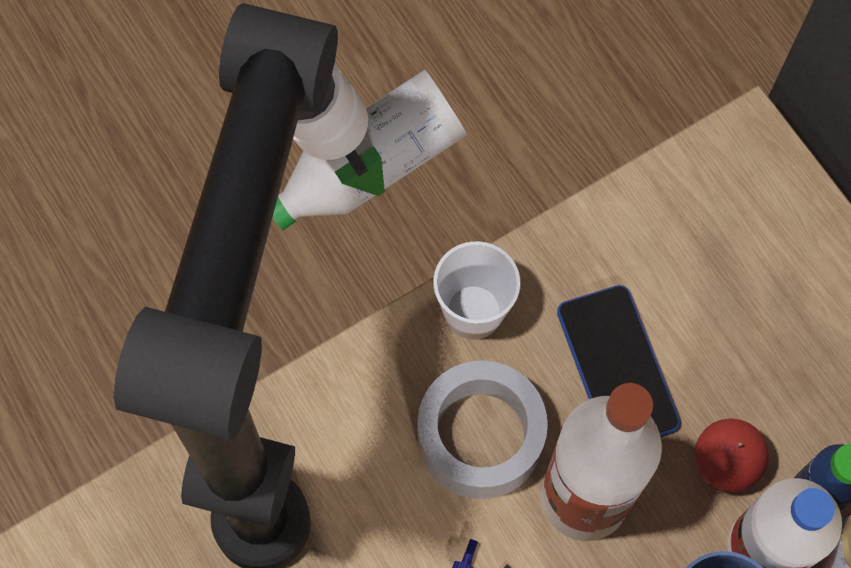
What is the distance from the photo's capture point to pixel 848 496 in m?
1.250

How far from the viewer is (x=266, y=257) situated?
2261mm

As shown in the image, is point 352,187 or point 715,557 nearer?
point 715,557

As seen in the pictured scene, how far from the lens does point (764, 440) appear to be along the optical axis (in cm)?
131.1

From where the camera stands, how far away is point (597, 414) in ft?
3.677

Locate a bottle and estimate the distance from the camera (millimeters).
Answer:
(395, 136), 1312 millimeters

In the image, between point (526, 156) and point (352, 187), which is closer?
point (352, 187)

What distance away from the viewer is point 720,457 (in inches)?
50.96

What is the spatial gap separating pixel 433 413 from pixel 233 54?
1.272 feet

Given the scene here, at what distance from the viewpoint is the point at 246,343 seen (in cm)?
87.6

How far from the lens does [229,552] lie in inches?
50.59

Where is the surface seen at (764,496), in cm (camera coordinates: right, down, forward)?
(26.4, 16.5, 121.7)

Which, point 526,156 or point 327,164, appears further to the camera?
point 526,156

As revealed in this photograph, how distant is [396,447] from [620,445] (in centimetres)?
30.2

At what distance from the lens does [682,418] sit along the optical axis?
1.360 m

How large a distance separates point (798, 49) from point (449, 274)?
0.401 m

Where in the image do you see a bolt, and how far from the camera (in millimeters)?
(467, 556), 1305 millimeters

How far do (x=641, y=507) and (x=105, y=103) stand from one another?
1.292 m

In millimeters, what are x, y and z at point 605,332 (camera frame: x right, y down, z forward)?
(158, 43, 1377)
